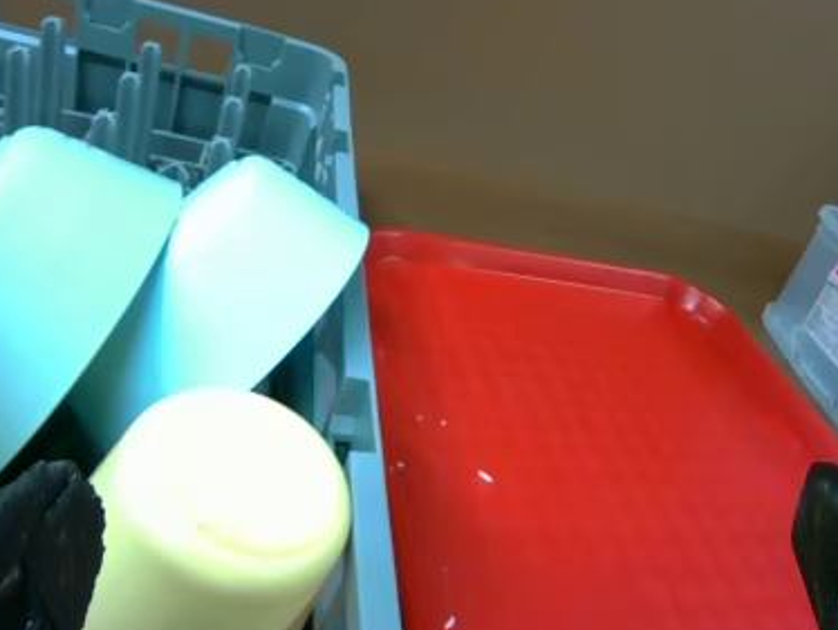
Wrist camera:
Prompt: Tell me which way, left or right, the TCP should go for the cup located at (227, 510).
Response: Left.

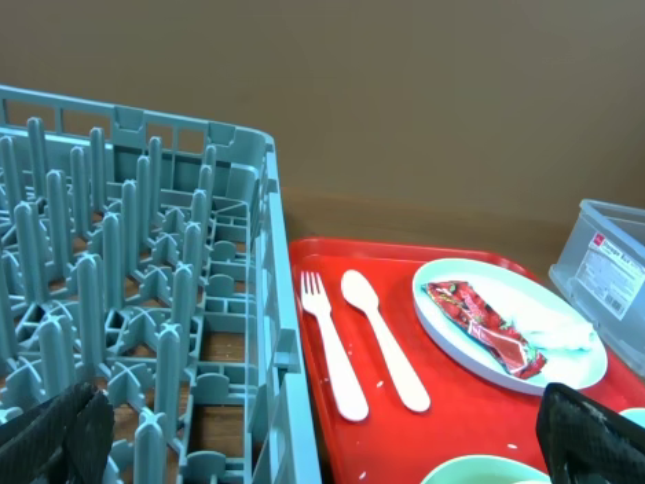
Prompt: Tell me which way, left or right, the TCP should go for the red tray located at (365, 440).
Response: Right.

